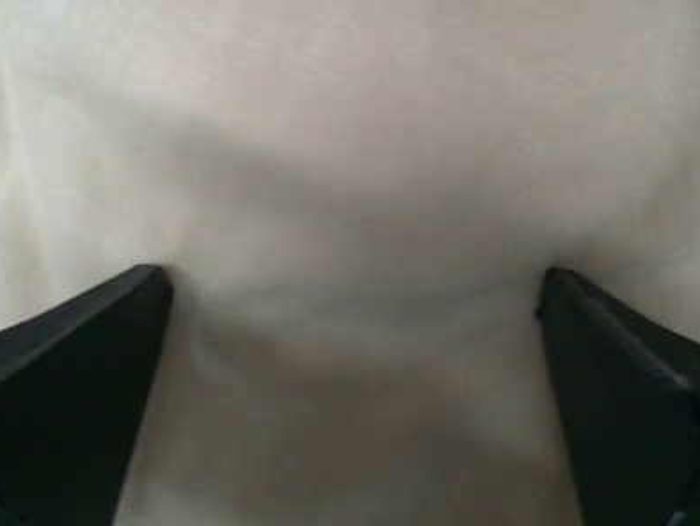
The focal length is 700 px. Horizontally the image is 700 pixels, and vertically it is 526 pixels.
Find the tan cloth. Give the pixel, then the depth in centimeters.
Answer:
(354, 39), 13.5 centimeters

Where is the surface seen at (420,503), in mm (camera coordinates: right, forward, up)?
(15, 150, -50)

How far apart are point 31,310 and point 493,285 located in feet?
0.350

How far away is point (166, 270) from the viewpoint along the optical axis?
0.154 metres

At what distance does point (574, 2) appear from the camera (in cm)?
12.5

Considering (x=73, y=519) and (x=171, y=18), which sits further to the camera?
(x=171, y=18)

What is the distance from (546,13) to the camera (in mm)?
126

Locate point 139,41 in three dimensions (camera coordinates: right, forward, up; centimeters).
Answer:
(-4.6, 15.0, 4.8)

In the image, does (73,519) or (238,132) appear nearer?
(73,519)

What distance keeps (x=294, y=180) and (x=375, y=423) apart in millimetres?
54

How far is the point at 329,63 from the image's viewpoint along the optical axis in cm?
13.7

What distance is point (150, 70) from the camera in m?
0.150

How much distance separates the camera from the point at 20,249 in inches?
6.63

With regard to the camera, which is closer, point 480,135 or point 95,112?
point 480,135

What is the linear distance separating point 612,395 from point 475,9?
0.073m

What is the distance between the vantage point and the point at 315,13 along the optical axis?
137 millimetres

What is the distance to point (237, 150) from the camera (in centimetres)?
14.6

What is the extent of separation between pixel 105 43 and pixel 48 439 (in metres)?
0.090
